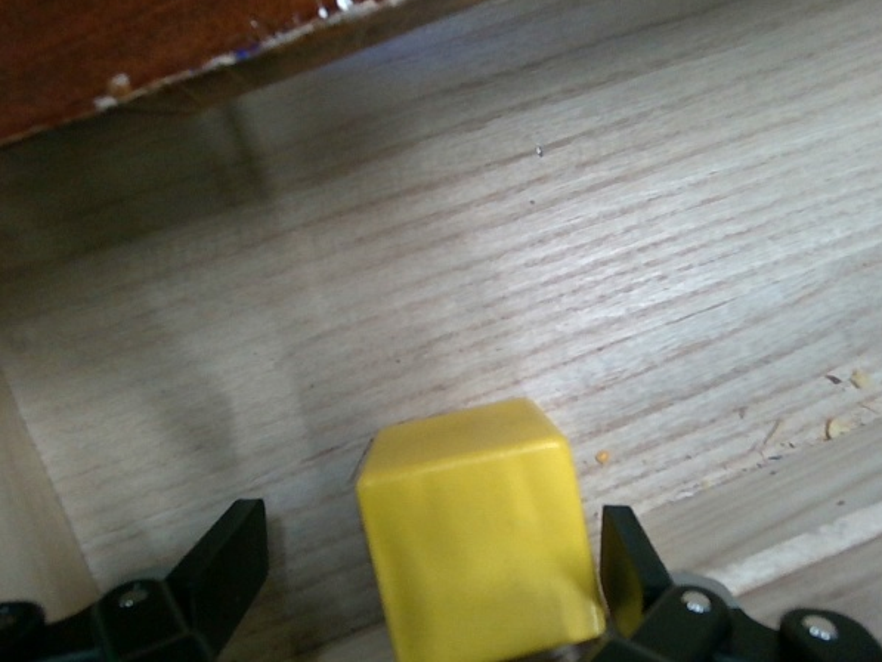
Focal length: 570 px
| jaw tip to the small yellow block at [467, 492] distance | 41 millimetres |
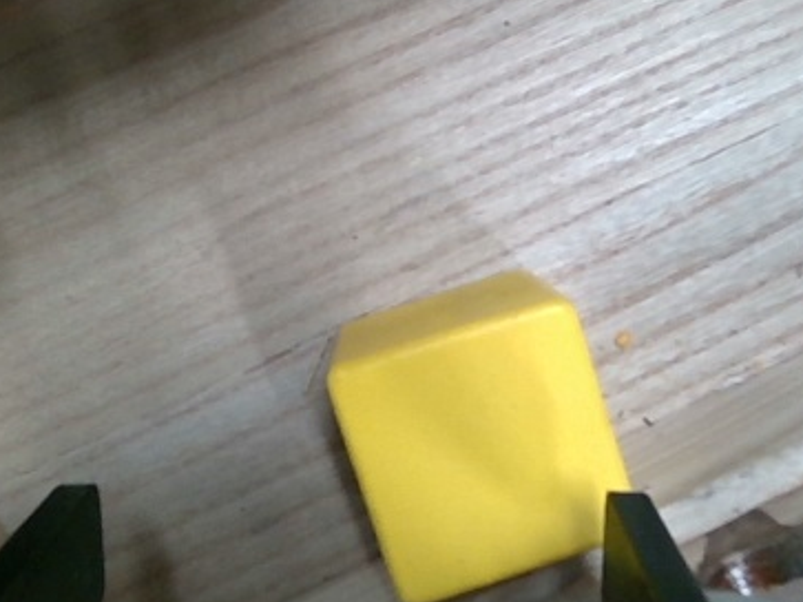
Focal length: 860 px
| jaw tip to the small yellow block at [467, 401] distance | 30 millimetres |
